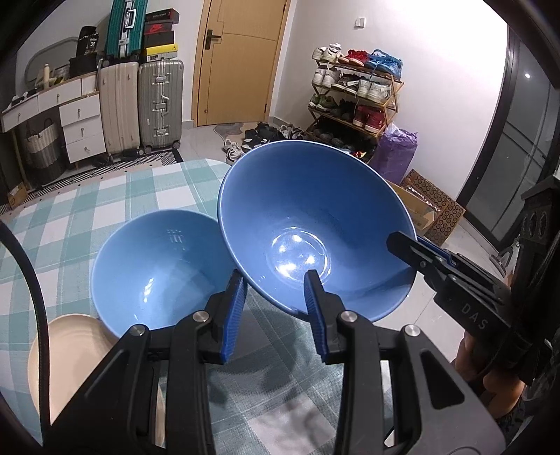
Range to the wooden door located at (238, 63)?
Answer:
Its depth is about 219 cm.
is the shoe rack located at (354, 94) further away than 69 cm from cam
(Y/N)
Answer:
Y
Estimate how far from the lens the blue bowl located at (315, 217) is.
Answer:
Approximately 24 cm.
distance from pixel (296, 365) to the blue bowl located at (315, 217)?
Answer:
It's about 21 cm.
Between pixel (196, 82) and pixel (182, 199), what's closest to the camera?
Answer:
Pixel (182, 199), it seems.
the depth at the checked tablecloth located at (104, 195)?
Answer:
45 cm from the camera.
